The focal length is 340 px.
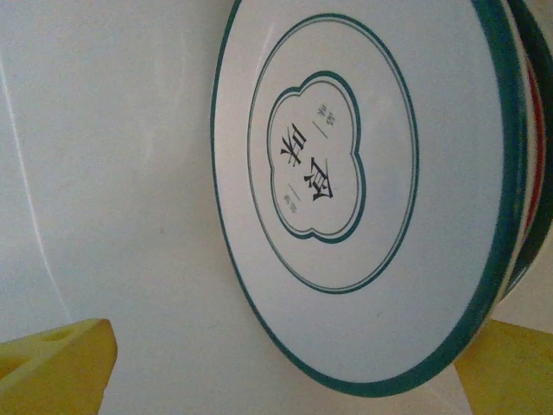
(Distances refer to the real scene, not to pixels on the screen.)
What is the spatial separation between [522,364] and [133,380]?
149mm

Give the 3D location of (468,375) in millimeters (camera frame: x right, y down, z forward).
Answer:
(49, 43, 87)

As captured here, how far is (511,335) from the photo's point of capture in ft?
0.25

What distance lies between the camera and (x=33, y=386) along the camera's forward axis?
65mm

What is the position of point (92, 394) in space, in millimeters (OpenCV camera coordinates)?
(-47, 46, 84)

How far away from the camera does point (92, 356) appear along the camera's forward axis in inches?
3.31

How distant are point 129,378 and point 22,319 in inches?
2.36

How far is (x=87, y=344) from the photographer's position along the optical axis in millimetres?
82

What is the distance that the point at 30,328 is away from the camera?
0.519 ft

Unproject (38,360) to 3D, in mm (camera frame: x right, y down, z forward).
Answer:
(-49, 31, 68)

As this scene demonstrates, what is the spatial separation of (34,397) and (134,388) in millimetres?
95

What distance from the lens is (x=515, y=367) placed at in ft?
0.23

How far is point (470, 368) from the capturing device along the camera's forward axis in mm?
85

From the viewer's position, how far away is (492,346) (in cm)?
7.7

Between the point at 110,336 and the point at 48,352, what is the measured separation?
2.2cm

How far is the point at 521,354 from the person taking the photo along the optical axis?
0.226 ft
